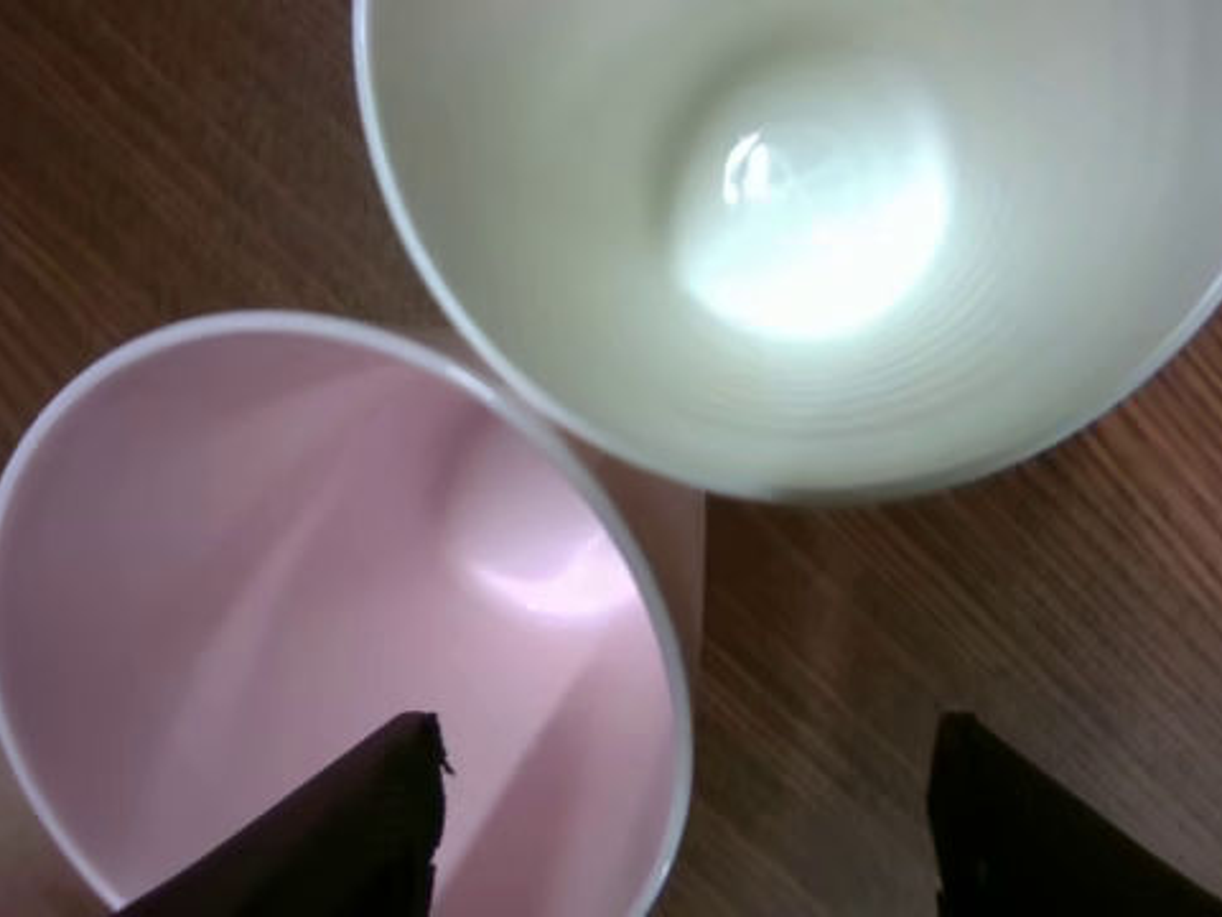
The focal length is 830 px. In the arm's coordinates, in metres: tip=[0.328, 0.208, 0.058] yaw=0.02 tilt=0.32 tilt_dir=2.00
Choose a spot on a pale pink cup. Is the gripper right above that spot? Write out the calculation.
Pale pink cup: at (314, 546)
Where the gripper would land: (683, 752)
Gap right in the image: about -0.066 m
Gap up in the image: about 0.012 m
Image right, in the arm's axes = (cos(yaw), sin(yaw)) = (cos(0.02), sin(0.02)) = (1.000, 0.020)
Image up, in the arm's axes = (-sin(yaw), cos(yaw)) = (-0.020, 1.000)
Move = gap right * image right + gap up * image up = -0.066 * (1.000, 0.020) + 0.012 * (-0.020, 1.000) = (-0.066, 0.011) m
Target = tip + move = (0.328, 0.208) + (-0.066, 0.011) = (0.262, 0.219) m
Length of the move = sqrt((-0.066)^2 + 0.011^2) = 0.067 m
Lined up (within 0.02 m)? 0.067 >= 0.02, so no
